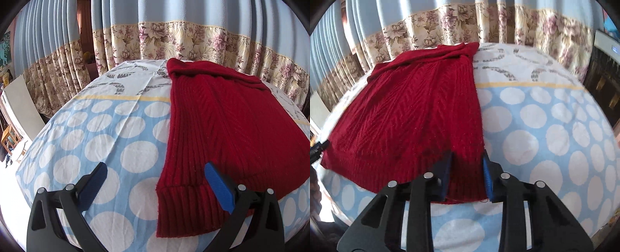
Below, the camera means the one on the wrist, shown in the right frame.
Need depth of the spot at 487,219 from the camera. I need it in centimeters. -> It's about 8.5 cm away.
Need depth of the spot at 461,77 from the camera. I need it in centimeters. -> It's about 22.9 cm away.
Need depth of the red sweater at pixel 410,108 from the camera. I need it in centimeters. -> It's about 18.7 cm away.
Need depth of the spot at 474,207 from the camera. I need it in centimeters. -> It's about 9.5 cm away.
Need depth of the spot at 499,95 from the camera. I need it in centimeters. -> It's about 19.8 cm away.
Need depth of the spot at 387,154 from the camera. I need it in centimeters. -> It's about 13.7 cm away.
